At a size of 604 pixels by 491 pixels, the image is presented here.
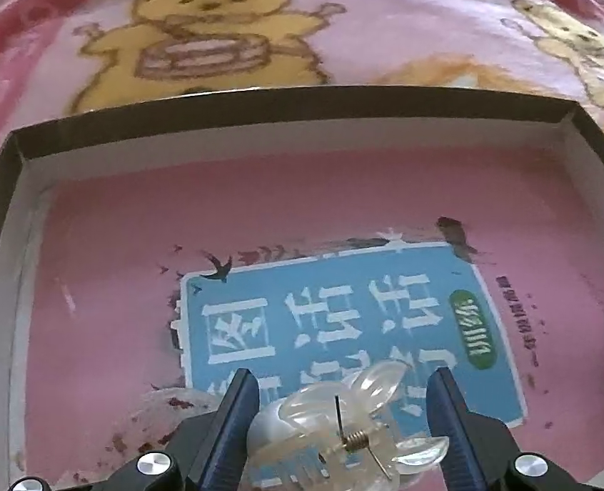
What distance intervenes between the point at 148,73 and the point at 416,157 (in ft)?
0.561

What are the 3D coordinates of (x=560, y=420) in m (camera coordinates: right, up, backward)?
(0.100, -0.067, -0.140)

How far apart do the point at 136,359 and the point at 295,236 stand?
80 mm

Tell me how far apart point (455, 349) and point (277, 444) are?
0.278 feet

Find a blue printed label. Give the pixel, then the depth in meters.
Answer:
(341,321), 0.159 meters

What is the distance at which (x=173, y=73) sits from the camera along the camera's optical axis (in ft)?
0.822

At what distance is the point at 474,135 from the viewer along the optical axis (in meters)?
0.215

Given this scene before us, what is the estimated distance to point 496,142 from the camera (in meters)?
0.219

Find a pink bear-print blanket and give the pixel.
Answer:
[211,6]

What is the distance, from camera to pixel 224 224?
185mm

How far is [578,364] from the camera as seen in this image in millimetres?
153

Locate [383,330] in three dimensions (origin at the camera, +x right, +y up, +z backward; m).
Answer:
(0.030, -0.031, -0.157)

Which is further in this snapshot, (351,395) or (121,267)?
(121,267)

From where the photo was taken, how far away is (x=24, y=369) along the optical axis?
0.142m

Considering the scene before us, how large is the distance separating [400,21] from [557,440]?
316mm

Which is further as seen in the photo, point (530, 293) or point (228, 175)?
point (228, 175)

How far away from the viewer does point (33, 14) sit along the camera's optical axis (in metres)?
0.293

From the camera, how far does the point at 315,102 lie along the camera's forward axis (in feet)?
0.634
